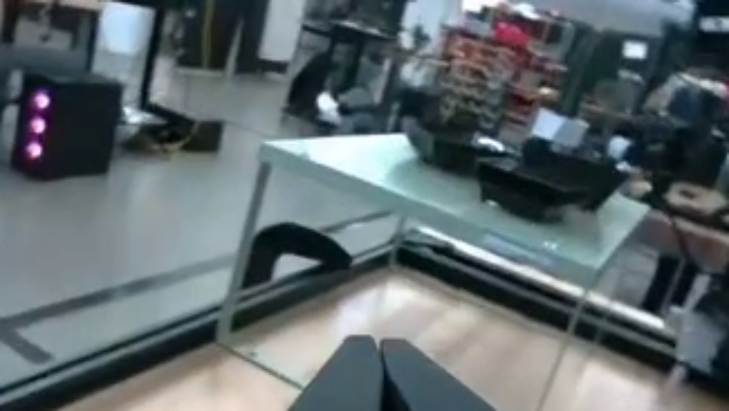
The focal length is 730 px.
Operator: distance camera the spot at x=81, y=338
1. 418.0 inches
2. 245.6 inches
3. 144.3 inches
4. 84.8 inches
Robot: 4. 84.8 inches
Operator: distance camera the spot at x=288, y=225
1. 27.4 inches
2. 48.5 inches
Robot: 1. 27.4 inches
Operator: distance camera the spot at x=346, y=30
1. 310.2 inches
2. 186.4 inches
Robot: 2. 186.4 inches
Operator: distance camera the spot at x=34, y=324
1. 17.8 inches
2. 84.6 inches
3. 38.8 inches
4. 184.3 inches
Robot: 2. 84.6 inches
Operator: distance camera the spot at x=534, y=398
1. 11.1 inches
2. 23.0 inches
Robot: 2. 23.0 inches
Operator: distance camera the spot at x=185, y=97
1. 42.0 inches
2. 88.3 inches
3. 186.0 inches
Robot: 3. 186.0 inches
